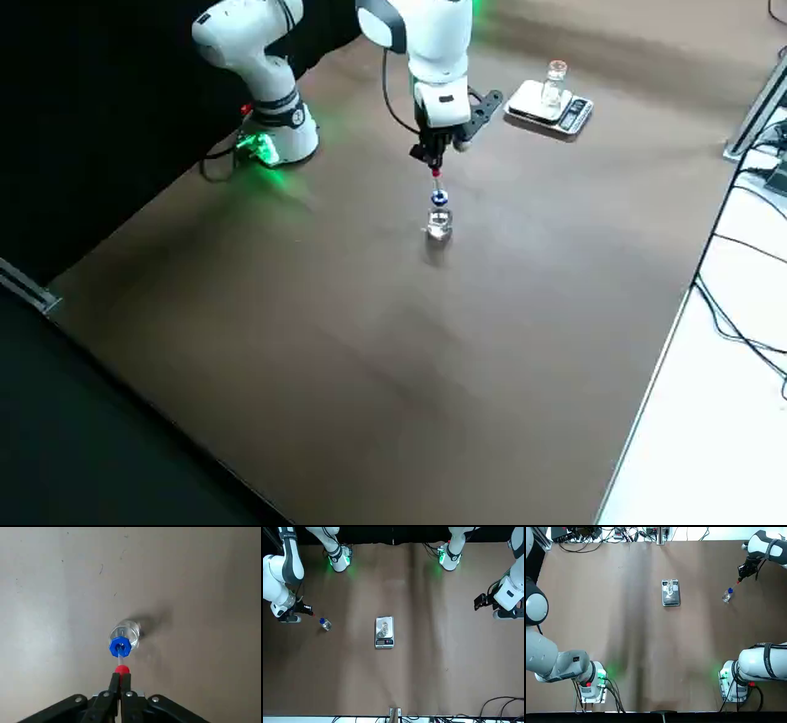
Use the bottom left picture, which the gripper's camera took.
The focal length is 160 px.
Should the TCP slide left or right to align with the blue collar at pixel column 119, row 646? left
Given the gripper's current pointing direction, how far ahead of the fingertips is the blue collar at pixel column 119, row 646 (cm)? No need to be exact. 11 cm
